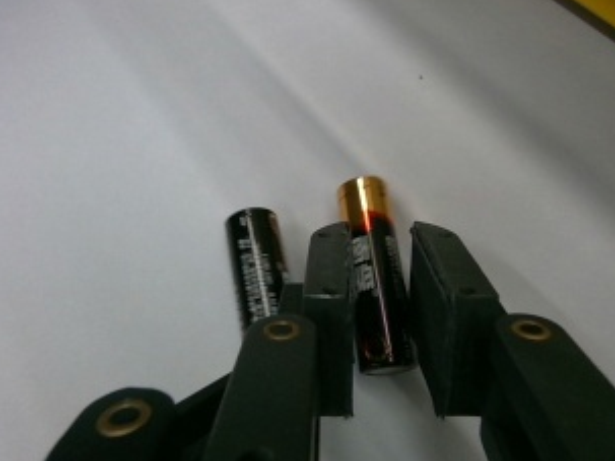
am i right that the point at 502,33 is further from camera than the point at 354,287
True or false?
true
Give the depth of the point at 370,80 relative to the camera.
about 5.7 inches
How far away does the point at 193,193 sit from the point where this was shot?
about 5.2 inches
How far is the point at 557,141 from me, looking through this camera?
about 5.0 inches
depth of the point at 384,100 relative to the point at 151,378, how much more
about 1.2 inches
If you measured straight from the point at 502,33 to the point at 384,100 with a ruler, what would you get?
about 2.0 inches
Measure the point at 370,80 to the point at 151,378, straight line.
about 4.3 inches
